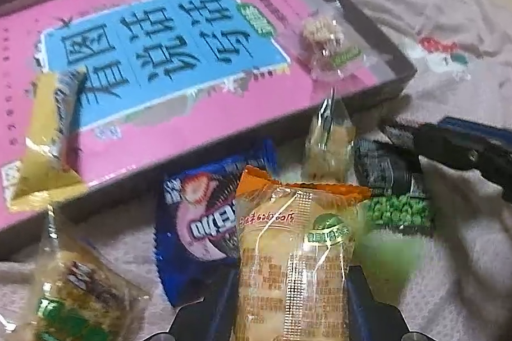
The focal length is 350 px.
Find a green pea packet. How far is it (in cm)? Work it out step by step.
Pixel: (397, 207)
Edge pixels: (381, 142), (405, 233)
Apparent size = sqrt((405 - 381)^2 + (233 - 142)^2) = 94 px
Real size ≈ 5.9 cm
Depth = focal length * real size / apparent size = 350 * 5.9 / 94 = 22.0 cm
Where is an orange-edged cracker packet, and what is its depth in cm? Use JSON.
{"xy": [293, 308], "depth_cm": 10.4}
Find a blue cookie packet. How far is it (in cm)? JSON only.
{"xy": [201, 230], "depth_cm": 14.9}
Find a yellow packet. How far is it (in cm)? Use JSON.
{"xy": [46, 146], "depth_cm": 12.8}
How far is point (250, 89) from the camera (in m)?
0.222
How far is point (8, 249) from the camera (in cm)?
12.0
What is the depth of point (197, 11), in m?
0.248
